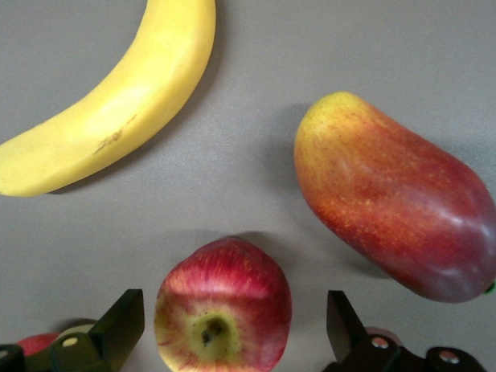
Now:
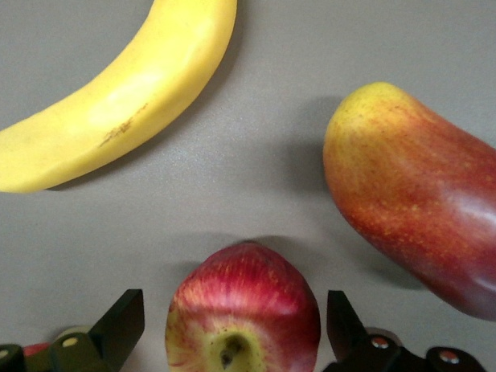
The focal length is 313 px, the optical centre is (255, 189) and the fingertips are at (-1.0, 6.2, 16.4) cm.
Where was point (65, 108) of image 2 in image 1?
[63, 119]
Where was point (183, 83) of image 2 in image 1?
[168, 96]
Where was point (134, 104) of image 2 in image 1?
[124, 116]
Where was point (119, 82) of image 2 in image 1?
[110, 96]
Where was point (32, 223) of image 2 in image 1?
[36, 224]
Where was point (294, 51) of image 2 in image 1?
[269, 63]
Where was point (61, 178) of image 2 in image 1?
[61, 183]
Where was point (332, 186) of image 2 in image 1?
[301, 184]
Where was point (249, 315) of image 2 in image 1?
[225, 298]
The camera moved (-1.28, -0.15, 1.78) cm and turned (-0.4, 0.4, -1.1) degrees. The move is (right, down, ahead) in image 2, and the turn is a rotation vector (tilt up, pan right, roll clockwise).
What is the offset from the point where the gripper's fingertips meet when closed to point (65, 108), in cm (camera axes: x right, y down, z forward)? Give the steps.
In image 1: (63, 119)
Lens distortion: small
With the camera's turn undone = (63, 119) rotated by (0.4, -0.4, 1.1) degrees = (61, 113)
Parallax in y = 113 - 108 = 5 px, too small to triangulate
Depth by eye: about 15.1 cm
Right of the camera: about -9.3 cm
Down from the camera: about -4.0 cm
From the fingertips = (right, down, depth) - fingertips = (-9.3, -4.0, 15.1) - (-1.0, 6.2, 16.4) = (-8.3, -10.2, -1.3) cm
Is that point where the fingertips would close? no
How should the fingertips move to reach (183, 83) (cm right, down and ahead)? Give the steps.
In image 1: (168, 96)
Lens distortion: small
With the camera's turn undone = (168, 96) rotated by (0.4, -0.4, 1.1) degrees = (167, 92)
Parallax in x = 167 - 183 = -16 px
Pixels from centre = 167 - 255 = -88 px
Depth = (focal length * move right - pixels from centre * move ahead) / parallax = (313 * (-1.28) - (-88) * 1.78) / (-16) = (-400.64 - (-156.64)) / (-16) = -244 / (-16) = 15.2 cm
Right of the camera = (x - centre x) * depth / focal length = (183 - 255) * 15.2 / 313 = -3.5 cm
Down from the camera = (y - centre y) * depth / focal length = (83 - 189) * 15.2 / 313 = -5.1 cm
From the fingertips = (right, down, depth) - fingertips = (-3.5, -5.1, 15.2) - (-1.0, 6.2, 16.4) = (-2.5, -11.3, -1.2) cm
Is that point where the fingertips would close? no
